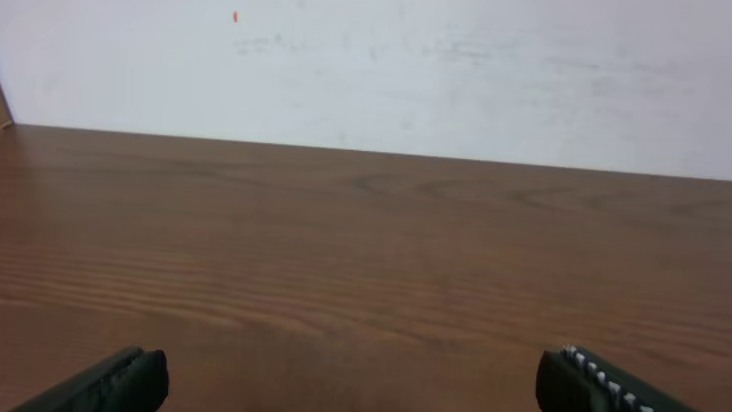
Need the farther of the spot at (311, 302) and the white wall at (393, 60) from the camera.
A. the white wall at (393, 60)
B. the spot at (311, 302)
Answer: A. the white wall at (393, 60)
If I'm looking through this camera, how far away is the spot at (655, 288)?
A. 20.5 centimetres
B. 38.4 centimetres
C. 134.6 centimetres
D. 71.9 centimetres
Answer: B. 38.4 centimetres
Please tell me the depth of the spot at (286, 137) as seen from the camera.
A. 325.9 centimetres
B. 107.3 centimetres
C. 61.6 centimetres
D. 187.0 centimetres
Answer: C. 61.6 centimetres
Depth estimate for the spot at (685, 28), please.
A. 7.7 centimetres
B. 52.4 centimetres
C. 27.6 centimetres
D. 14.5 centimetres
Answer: B. 52.4 centimetres
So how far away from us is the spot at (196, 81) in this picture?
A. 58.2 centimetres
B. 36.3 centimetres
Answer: A. 58.2 centimetres
